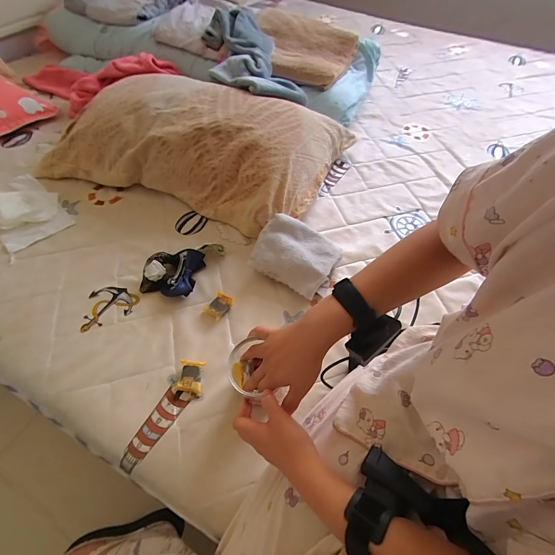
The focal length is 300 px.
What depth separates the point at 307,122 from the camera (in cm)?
71.3

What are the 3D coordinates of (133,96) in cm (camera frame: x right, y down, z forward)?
(-34.6, -43.4, 72.0)

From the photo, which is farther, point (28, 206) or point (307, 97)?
point (307, 97)

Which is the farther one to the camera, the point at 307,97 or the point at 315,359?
the point at 307,97

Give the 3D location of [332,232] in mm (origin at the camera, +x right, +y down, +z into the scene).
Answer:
(126, -104, 684)

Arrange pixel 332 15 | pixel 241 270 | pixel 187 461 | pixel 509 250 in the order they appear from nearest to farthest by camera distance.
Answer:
pixel 509 250
pixel 187 461
pixel 241 270
pixel 332 15

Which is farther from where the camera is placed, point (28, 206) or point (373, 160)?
point (373, 160)

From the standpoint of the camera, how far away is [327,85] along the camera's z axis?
2.740ft

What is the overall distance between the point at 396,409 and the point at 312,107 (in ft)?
2.433

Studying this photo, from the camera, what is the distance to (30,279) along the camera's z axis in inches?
24.10

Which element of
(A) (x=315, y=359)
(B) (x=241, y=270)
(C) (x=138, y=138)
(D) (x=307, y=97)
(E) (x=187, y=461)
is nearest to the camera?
(A) (x=315, y=359)

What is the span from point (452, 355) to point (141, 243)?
2.078 ft

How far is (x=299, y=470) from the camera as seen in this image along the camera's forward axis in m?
0.313

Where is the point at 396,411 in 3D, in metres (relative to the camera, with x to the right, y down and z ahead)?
(0.138, 0.156, 0.348)

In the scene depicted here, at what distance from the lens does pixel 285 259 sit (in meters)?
0.585

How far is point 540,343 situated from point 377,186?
0.675 meters

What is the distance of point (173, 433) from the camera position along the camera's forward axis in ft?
1.517

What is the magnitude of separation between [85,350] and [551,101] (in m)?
1.571

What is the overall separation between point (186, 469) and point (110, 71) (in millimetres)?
1007

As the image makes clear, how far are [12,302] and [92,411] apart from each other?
0.292 metres

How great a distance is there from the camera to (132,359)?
527 millimetres

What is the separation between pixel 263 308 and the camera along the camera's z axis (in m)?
0.585

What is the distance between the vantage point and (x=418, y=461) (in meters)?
0.323
